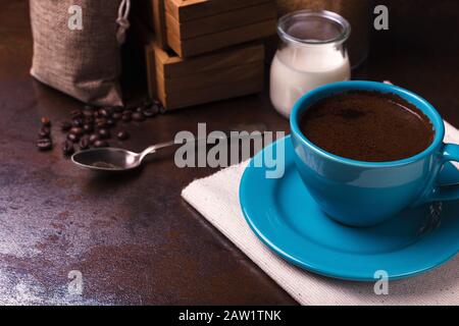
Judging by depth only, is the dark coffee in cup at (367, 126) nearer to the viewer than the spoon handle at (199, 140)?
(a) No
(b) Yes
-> (b) Yes
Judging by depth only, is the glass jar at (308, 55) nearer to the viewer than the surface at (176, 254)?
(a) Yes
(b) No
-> (b) No
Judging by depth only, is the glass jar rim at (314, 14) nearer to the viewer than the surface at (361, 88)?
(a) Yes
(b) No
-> (b) No
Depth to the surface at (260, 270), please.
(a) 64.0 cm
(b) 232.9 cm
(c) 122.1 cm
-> (a) 64.0 cm
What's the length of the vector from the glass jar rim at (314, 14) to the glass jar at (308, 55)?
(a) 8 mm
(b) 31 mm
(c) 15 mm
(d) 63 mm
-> (b) 31 mm
